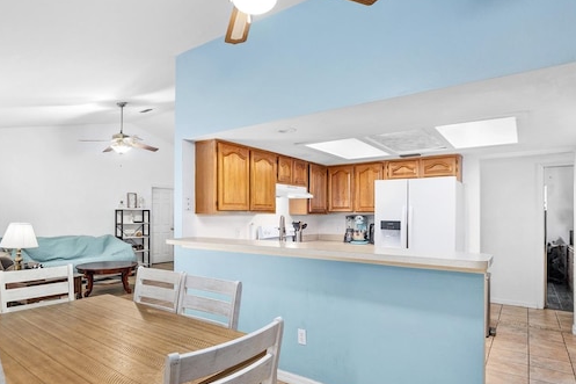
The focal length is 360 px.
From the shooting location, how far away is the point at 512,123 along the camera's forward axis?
2985mm

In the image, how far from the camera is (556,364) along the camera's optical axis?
9.98 ft

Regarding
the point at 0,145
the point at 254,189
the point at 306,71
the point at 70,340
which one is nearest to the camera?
the point at 70,340

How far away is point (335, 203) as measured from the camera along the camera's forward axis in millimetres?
5364

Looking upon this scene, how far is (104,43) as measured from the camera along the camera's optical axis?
289 cm

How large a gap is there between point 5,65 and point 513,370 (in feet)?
16.0

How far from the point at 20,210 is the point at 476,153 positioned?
733 centimetres

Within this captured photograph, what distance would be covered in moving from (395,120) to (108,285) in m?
5.62

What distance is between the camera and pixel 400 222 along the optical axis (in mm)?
4288

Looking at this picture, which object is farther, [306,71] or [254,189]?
[254,189]

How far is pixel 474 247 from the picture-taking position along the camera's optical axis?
476 cm

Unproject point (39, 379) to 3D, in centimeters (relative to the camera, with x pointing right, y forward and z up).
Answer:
(-81, 110, -61)

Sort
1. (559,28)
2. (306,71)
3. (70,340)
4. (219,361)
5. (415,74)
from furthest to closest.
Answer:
(306,71)
(415,74)
(559,28)
(70,340)
(219,361)

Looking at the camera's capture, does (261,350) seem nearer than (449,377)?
Yes

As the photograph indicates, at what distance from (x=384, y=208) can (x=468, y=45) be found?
2618mm

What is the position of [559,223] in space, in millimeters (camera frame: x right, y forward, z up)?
(4363, 6222, -526)

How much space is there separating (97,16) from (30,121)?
178 inches

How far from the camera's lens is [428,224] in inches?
162

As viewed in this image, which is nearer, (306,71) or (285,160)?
(306,71)

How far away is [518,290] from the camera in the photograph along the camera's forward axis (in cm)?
489

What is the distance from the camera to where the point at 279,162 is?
13.8 ft

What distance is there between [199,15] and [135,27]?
50 cm

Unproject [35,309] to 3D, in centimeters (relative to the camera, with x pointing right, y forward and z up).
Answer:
(-139, 188, -64)
